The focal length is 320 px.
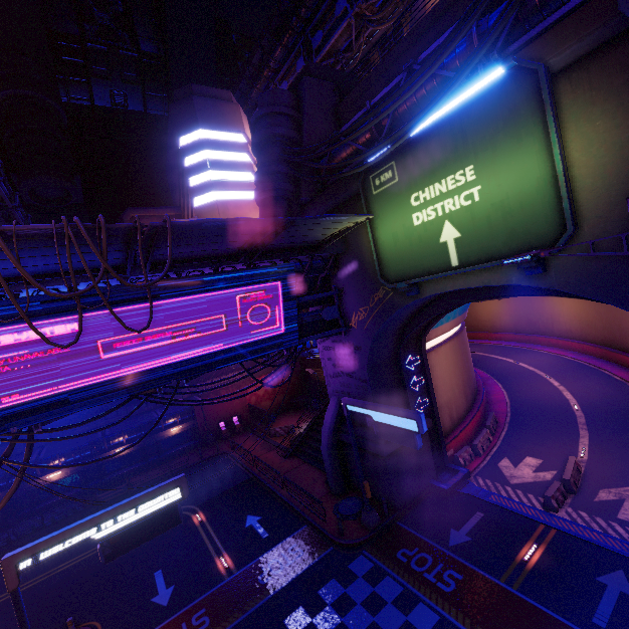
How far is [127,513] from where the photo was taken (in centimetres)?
1143

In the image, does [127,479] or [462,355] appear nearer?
[462,355]

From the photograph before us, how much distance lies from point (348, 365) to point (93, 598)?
18593 millimetres

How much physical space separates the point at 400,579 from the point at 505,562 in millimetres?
4664

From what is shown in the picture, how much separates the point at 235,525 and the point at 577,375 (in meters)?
34.4

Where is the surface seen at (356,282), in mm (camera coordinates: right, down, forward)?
(2327, -1762, 17874)

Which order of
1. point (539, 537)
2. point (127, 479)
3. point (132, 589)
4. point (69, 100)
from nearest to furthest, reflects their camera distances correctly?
point (539, 537)
point (132, 589)
point (127, 479)
point (69, 100)

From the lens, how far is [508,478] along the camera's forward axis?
63.2ft

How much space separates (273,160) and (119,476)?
105ft

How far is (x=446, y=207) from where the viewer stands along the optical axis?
39.5 feet

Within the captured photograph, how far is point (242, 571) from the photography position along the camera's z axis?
16.8 metres

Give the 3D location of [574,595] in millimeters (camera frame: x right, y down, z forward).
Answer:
(9818, 10610, 12020)

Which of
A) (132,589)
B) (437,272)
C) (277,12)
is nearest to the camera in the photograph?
(437,272)

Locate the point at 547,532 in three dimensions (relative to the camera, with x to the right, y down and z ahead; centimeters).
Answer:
(1096, 1025, 1501)

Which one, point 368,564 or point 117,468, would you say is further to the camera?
point 117,468

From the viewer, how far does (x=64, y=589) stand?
1845 cm

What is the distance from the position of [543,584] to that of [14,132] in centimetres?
6202

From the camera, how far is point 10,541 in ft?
80.2

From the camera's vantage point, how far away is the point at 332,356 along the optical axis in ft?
69.6

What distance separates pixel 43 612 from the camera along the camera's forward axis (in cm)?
1709

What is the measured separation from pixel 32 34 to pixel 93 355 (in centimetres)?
6227

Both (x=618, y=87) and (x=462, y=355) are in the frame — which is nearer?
(x=618, y=87)

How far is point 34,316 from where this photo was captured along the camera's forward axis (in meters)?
10.4
